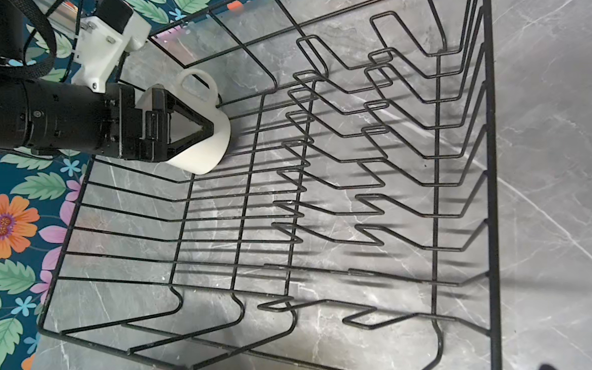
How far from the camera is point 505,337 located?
0.230 m

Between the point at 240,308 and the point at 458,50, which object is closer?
the point at 458,50

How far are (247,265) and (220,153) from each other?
0.451ft

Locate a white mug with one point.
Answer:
(200, 148)

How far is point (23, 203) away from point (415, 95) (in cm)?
72.8

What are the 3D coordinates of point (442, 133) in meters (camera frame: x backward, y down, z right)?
(-0.303, -0.045, 0.140)

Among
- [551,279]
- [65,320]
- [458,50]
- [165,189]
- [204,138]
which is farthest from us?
[65,320]

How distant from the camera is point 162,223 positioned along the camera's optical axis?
0.541 metres

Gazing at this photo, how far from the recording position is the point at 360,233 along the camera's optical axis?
0.327 m

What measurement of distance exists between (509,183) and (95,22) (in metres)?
0.386

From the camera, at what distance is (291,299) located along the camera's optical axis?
345mm

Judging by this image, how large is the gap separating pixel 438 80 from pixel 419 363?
0.799 feet

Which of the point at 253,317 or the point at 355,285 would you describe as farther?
the point at 253,317

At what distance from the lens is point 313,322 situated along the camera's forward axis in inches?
13.17

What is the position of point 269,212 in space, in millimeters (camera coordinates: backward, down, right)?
(-409, 31, -27)

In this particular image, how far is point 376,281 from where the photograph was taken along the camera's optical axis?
0.304 m

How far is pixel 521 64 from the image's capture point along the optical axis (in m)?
0.277

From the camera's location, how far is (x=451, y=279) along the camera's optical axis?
26.5cm
